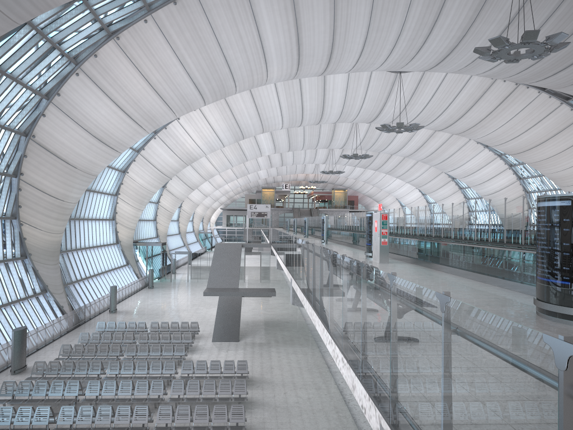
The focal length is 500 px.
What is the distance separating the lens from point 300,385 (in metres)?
19.5

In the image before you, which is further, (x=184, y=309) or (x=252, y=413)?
(x=184, y=309)

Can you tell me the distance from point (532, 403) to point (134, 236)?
2149 inches

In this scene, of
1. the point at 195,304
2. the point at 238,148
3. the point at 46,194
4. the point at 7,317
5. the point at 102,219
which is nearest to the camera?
the point at 7,317

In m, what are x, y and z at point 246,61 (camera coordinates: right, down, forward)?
(-2.27, -8.70, 28.20)

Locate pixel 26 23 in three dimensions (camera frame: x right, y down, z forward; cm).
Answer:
(-1013, -745, 1934)

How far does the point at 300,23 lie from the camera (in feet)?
86.5

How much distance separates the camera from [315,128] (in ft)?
205

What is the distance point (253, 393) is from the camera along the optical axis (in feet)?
60.8

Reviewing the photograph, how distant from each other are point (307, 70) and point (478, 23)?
10284 millimetres

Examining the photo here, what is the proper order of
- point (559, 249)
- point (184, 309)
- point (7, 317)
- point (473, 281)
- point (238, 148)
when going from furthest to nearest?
point (238, 148)
point (184, 309)
point (7, 317)
point (473, 281)
point (559, 249)

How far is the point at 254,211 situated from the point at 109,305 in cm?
1341

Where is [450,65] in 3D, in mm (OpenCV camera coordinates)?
(10840, -9914, 32866)

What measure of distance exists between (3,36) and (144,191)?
2903 centimetres

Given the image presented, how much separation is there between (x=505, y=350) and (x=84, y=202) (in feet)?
129

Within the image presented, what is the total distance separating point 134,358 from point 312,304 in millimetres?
15971

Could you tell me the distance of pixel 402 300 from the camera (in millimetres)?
3202

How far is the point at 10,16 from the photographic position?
559 inches

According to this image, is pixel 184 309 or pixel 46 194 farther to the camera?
pixel 184 309

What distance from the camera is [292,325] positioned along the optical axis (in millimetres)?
30965

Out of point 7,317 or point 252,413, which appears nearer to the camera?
point 252,413

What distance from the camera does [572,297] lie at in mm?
7036

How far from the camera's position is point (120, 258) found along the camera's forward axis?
46002mm
